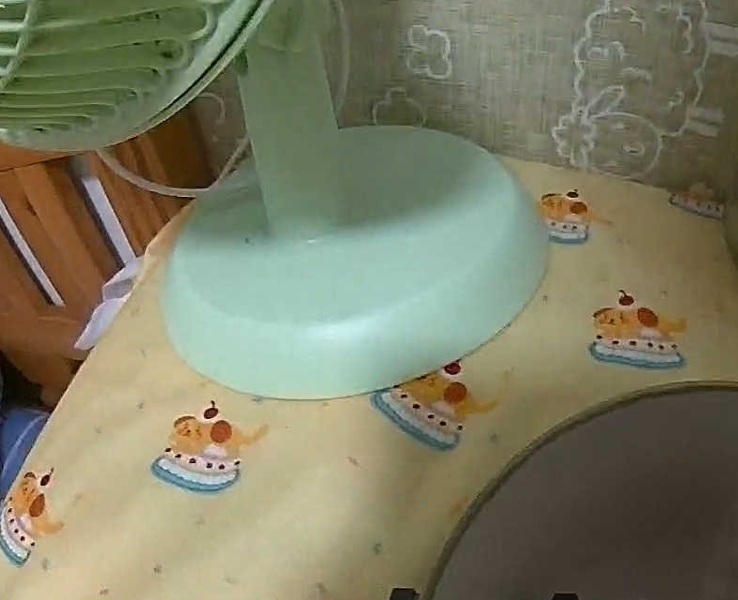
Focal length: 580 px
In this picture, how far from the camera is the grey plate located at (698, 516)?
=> Depth: 10.7 cm.
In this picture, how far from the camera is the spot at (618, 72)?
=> Depth: 25.1 cm.
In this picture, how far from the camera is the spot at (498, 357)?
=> Depth: 20.0 cm.
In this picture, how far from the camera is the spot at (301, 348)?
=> Depth: 20.2 cm.
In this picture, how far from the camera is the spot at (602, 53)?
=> Depth: 24.9 cm.
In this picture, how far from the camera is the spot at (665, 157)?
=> Depth: 26.7 cm.
